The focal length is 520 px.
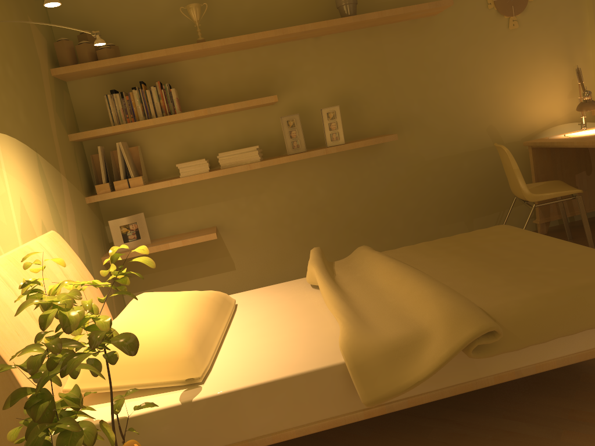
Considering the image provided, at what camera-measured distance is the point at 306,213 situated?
3.79 m

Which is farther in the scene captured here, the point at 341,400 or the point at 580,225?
the point at 580,225

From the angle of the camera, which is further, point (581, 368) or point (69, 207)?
point (69, 207)

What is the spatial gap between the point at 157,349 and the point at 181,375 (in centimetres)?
13

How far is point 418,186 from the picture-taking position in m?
3.88

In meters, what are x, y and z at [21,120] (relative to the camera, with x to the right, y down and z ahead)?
(-1.33, -0.49, 2.49)

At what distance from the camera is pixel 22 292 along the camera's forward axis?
4.68 ft

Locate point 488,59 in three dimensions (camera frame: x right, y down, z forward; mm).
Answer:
(1414, -1211, 3816)

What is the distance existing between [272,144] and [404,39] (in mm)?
1218

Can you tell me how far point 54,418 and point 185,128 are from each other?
9.07ft

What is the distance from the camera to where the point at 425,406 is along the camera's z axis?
1992mm

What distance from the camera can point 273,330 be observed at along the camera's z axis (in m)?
2.02

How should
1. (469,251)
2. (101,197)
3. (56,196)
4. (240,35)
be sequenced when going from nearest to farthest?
1. (469,251)
2. (56,196)
3. (101,197)
4. (240,35)

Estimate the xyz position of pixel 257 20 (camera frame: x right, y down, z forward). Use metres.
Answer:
(-0.27, -1.39, 3.54)

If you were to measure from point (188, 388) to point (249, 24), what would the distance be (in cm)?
267

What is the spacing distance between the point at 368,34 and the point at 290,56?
582mm

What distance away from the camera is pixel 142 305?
82.1 inches

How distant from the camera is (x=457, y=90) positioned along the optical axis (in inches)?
150

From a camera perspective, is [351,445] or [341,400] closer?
[341,400]

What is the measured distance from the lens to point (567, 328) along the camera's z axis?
168 centimetres

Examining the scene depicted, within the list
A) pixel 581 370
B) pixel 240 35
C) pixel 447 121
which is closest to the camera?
pixel 581 370

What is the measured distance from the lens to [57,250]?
2305mm

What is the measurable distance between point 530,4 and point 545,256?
99.1 inches
